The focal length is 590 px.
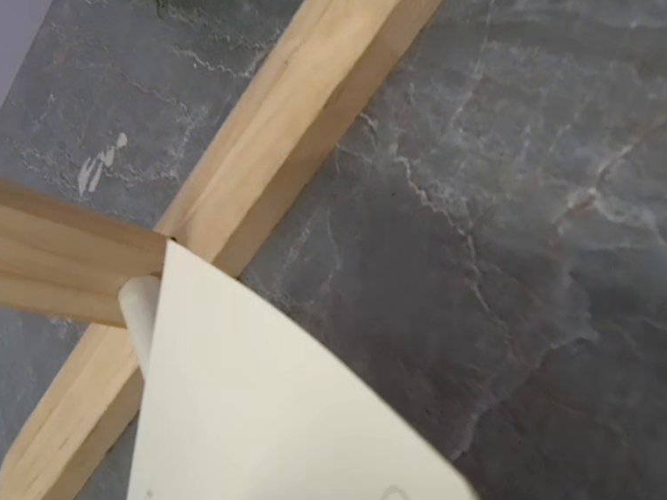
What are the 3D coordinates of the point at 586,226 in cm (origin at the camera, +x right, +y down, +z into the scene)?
(4.6, -0.3, 10.8)

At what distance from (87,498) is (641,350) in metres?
0.177

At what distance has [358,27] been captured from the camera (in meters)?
0.150

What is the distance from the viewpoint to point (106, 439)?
0.188 meters

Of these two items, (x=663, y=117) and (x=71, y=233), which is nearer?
(x=663, y=117)

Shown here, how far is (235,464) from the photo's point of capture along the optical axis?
4.09 inches

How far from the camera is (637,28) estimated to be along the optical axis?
11.3 cm

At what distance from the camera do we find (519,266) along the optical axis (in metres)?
0.114

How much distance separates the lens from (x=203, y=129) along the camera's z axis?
0.206 meters

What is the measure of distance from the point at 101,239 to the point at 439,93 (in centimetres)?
9.1

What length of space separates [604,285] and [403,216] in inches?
1.88

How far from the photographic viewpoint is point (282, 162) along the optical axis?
0.513ft

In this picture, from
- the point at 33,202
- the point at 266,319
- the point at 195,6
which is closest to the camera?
the point at 266,319

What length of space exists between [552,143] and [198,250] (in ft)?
0.320

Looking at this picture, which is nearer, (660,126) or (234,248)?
(660,126)

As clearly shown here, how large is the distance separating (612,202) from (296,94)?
83 millimetres

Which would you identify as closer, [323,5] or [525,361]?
[525,361]

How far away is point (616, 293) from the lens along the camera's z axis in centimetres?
10.1

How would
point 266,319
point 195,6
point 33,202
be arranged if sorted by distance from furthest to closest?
point 195,6
point 33,202
point 266,319

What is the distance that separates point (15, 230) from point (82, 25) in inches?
7.90

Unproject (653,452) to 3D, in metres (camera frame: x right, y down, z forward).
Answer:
(0.050, 0.030, 0.090)

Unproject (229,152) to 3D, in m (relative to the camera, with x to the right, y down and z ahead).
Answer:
(-0.029, -0.025, 0.169)

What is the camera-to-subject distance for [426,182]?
5.34 inches
